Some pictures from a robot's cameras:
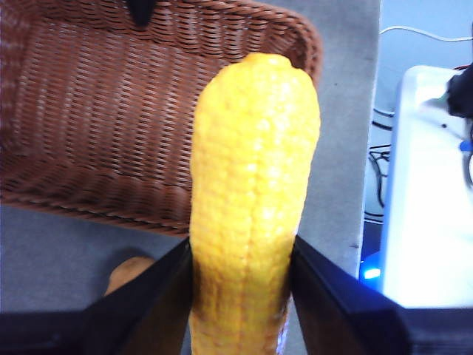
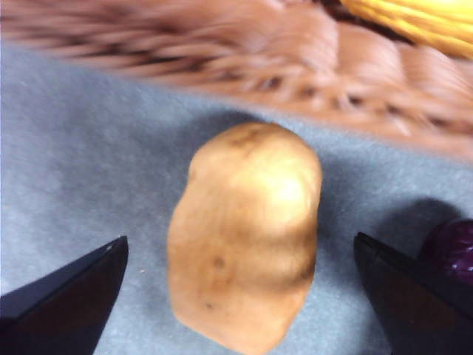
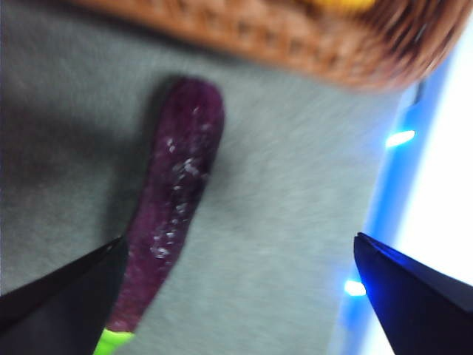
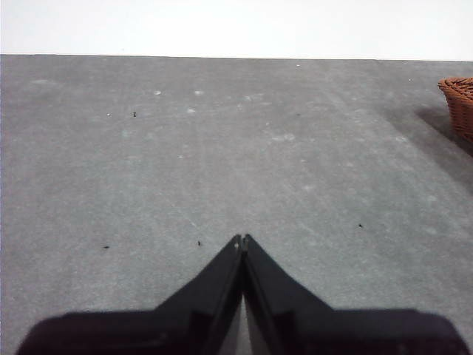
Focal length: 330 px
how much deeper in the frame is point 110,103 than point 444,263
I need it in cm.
roughly 20.8 centimeters

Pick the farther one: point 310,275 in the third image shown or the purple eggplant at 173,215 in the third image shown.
point 310,275 in the third image shown

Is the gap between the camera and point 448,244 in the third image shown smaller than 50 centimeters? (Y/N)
Y

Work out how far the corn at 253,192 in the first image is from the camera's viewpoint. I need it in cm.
roughly 9.8 centimeters

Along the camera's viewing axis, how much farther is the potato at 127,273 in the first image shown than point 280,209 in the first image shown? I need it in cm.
roughly 22.9 centimeters

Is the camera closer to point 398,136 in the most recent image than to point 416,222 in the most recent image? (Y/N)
N

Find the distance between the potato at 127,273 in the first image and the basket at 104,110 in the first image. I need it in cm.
roughly 17.1 centimeters

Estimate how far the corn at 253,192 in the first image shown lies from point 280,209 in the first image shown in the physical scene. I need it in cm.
roughly 1.1 centimeters

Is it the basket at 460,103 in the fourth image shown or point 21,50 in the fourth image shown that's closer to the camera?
the basket at 460,103 in the fourth image shown

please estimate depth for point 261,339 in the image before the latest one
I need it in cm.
roughly 21.9 centimeters

